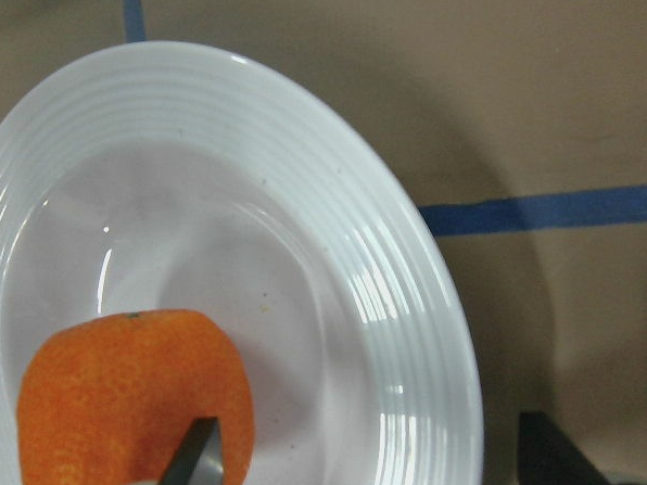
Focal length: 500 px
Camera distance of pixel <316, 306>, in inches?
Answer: 6.4 in
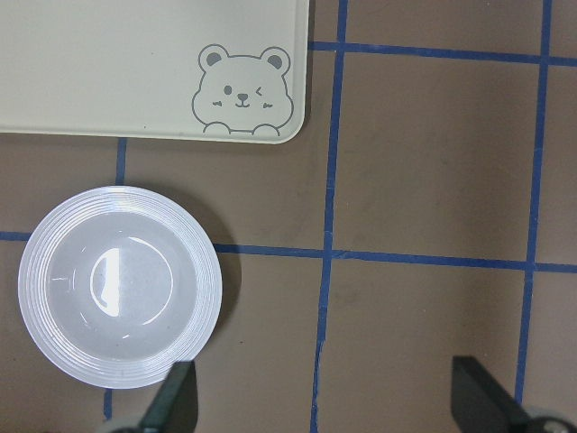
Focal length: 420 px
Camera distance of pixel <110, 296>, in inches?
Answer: 18.9 in
